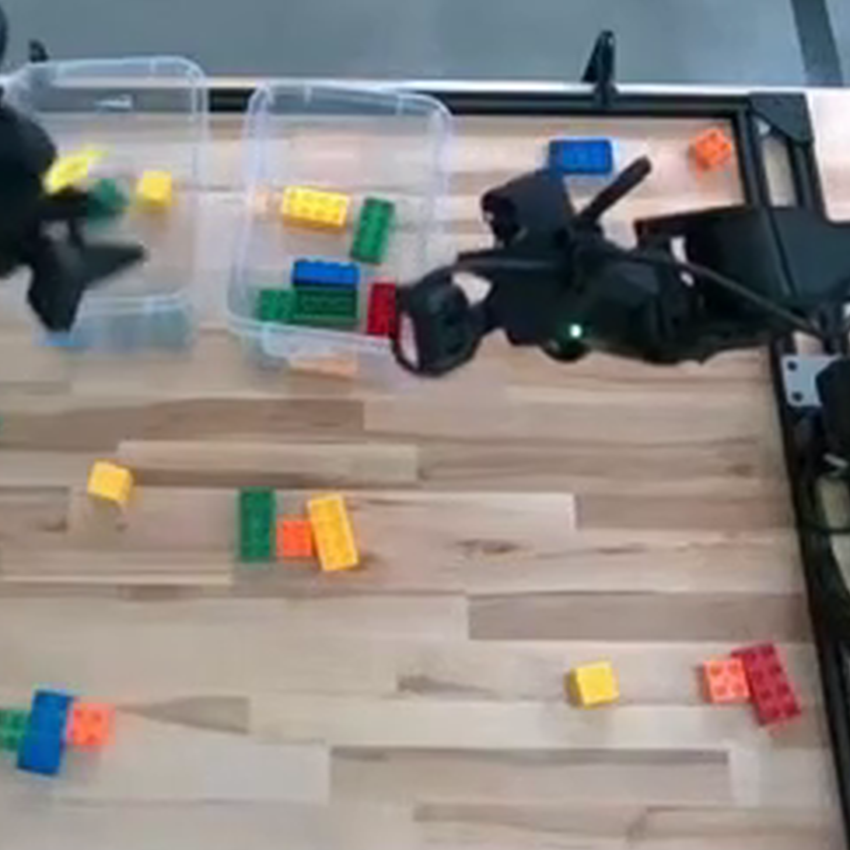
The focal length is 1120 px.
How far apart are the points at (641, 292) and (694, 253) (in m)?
0.045
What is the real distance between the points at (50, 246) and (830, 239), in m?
0.469
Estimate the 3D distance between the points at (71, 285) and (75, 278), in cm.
0.6
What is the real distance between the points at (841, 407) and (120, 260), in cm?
59.1
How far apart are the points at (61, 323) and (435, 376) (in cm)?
24.4
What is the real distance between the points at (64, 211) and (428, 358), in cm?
30.8
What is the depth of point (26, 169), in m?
0.725
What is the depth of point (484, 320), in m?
0.725
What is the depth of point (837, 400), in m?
0.911
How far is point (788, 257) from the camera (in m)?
0.615
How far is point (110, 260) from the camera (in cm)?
78.3
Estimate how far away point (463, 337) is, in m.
0.705
